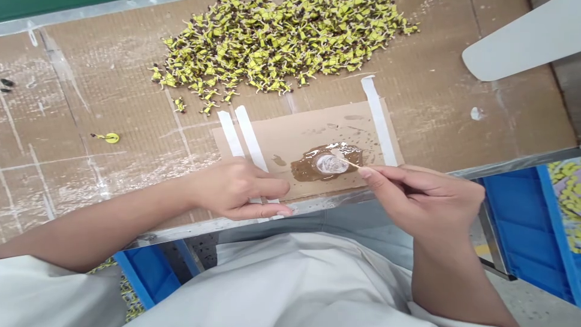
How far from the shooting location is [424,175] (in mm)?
195

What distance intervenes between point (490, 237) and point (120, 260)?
0.95 metres

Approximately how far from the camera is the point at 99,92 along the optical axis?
21.4cm

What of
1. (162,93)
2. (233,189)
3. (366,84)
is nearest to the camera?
(233,189)

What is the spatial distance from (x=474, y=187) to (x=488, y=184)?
559 millimetres

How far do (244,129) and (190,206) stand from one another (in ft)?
0.48

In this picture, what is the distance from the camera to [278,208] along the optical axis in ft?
0.62

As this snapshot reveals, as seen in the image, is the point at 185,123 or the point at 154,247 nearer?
the point at 185,123

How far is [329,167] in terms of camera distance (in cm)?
23.7

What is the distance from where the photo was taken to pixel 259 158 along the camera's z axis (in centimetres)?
25.5

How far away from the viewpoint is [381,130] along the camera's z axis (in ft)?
0.91

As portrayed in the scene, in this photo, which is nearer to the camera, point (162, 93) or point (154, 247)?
point (162, 93)

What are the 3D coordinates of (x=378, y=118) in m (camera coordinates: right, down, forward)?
(0.118, -0.083, 0.277)

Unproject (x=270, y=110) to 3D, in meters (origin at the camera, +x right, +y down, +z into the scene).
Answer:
(-0.028, -0.096, 0.256)

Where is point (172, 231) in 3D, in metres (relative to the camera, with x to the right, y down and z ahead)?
(-0.166, 0.127, 0.245)

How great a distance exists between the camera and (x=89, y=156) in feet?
0.71

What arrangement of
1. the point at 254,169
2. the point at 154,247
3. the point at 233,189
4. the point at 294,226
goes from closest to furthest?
1. the point at 233,189
2. the point at 254,169
3. the point at 294,226
4. the point at 154,247

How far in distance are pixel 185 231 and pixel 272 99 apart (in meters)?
0.27

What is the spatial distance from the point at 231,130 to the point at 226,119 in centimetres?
2.1

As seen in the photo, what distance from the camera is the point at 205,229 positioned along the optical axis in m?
0.25

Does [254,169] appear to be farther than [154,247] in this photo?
No

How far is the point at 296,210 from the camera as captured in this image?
271 mm

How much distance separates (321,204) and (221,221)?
0.14m
